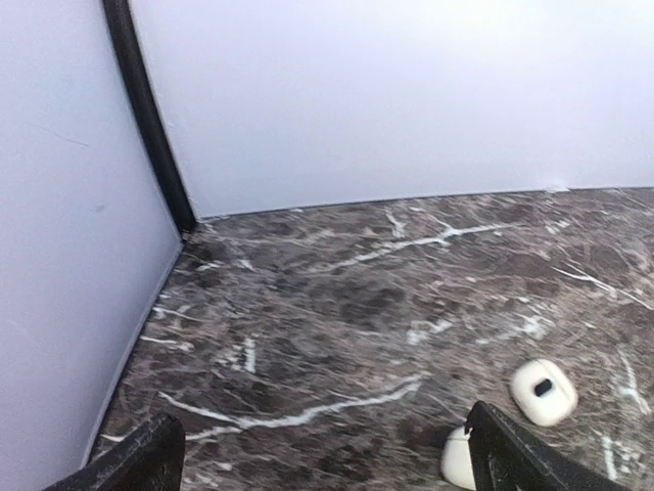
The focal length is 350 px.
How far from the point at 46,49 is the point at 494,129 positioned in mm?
577

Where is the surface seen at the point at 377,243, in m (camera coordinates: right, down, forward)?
(0.070, -0.004, 0.413)

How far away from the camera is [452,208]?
0.450 meters

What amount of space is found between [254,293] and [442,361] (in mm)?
206

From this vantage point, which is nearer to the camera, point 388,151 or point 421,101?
point 421,101

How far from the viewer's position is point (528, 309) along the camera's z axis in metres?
0.297

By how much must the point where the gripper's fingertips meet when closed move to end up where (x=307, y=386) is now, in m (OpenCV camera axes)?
(-0.012, 0.061, 0.183)

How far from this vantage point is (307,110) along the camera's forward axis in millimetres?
449

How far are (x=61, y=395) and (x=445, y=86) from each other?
572 millimetres

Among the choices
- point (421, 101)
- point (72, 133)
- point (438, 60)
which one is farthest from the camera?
point (421, 101)

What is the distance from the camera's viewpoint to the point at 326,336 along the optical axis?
0.315 metres

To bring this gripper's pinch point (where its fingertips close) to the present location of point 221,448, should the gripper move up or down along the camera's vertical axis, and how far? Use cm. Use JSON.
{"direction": "down", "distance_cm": 10.2}

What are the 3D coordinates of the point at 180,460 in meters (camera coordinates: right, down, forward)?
(-0.042, 0.065, 0.088)

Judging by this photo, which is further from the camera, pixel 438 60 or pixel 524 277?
pixel 438 60

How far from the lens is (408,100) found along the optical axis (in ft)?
1.414

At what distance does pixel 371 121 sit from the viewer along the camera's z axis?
45.3 centimetres

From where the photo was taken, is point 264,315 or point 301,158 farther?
point 301,158

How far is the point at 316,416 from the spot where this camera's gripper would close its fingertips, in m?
0.177

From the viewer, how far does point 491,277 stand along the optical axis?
339 mm

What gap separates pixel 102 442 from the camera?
23.8cm

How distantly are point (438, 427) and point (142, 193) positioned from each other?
18.16 inches

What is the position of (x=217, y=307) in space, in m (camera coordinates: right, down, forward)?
(-0.109, 0.065, 0.364)

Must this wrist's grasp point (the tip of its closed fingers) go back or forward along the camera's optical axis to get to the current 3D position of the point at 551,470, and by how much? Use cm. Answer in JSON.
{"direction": "back", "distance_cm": 4.0}

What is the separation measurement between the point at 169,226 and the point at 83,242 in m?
0.200

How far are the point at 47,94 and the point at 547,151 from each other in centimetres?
66.5

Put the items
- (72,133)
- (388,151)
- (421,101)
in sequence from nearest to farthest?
(72,133)
(421,101)
(388,151)

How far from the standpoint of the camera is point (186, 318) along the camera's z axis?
1.168 feet
